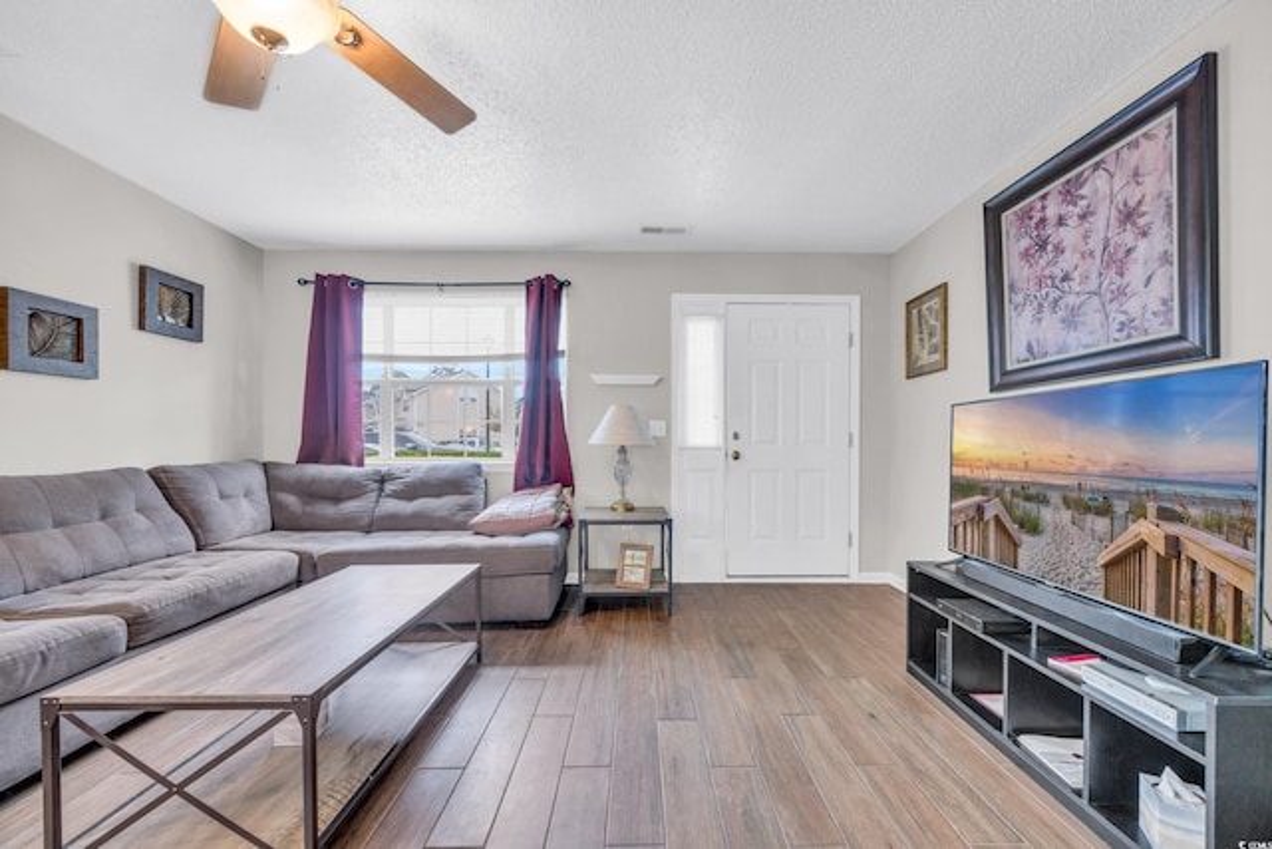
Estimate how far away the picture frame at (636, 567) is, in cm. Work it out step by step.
Opposite edges: (635, 543), (635, 589)
Actual size ≈ 29.1 cm
Size in pixels = 589 - 543 = 46 px
Focal length ≈ 570 px
Distance = focal length · actual size / size in pixels = 570 · 29.1 / 46 = 360.6 cm
